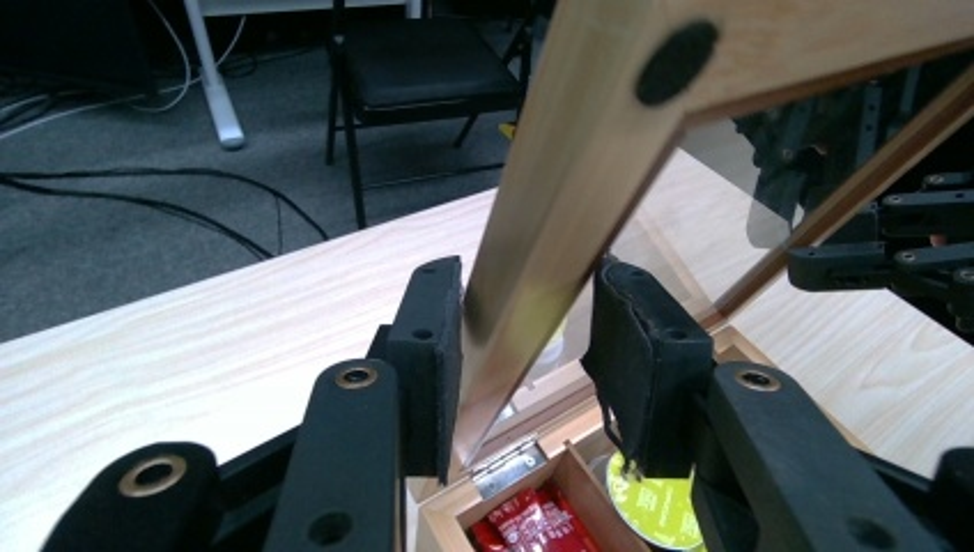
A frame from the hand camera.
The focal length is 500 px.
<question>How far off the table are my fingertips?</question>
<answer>Around 22.5 centimetres.</answer>
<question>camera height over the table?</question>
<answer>Around 31.1 centimetres.</answer>
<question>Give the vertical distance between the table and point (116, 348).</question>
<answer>Around 0.0 centimetres.</answer>
